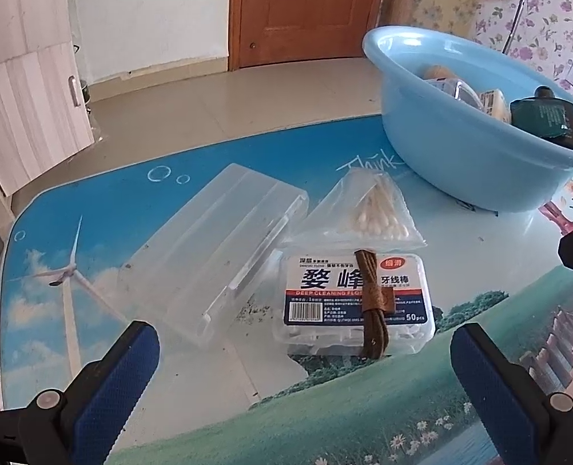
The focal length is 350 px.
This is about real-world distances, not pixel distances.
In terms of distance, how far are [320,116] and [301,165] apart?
118.2 centimetres

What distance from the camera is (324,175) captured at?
27.4cm

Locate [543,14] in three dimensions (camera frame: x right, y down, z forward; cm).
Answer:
(104.0, -89.0, 93.4)

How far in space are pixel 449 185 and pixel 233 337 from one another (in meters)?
0.196

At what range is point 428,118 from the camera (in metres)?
0.222

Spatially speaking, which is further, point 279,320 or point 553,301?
point 553,301

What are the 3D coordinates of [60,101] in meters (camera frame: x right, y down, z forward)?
(-0.637, -0.357, 0.784)

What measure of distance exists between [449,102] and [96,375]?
0.707 feet

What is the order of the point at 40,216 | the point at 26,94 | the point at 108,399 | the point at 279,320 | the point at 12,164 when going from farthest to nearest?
the point at 12,164 → the point at 26,94 → the point at 40,216 → the point at 279,320 → the point at 108,399

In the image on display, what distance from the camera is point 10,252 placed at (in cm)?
20.1

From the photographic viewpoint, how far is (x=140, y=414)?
5.70 inches

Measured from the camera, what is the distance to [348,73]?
169.6 cm

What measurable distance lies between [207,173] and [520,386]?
0.248 meters

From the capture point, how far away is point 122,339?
9.3cm

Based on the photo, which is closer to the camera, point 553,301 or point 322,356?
point 322,356

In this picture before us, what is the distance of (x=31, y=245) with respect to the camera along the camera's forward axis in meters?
0.208

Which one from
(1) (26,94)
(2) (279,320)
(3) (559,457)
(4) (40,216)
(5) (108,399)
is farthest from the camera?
(1) (26,94)

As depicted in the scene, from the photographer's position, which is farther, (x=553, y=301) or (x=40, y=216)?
(x=40, y=216)

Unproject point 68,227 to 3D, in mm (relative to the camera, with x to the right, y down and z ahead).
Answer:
(-160, -3, 222)

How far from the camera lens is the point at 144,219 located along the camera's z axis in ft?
0.760

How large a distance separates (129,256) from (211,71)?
1.576m

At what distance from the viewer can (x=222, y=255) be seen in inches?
7.00

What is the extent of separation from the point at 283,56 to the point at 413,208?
66.12 inches
